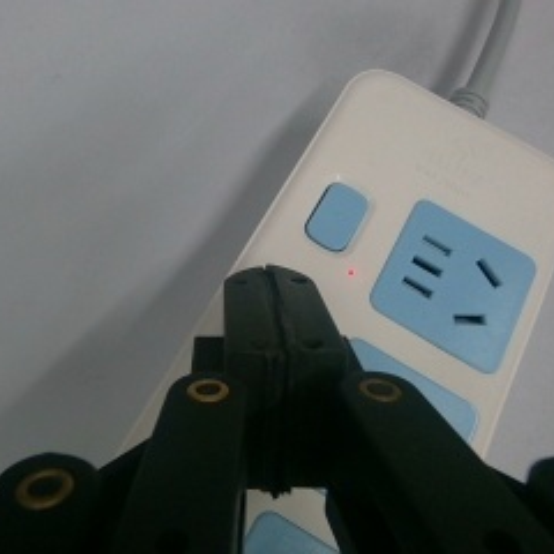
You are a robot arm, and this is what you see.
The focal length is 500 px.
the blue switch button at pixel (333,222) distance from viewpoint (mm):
124
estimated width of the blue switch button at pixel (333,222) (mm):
11
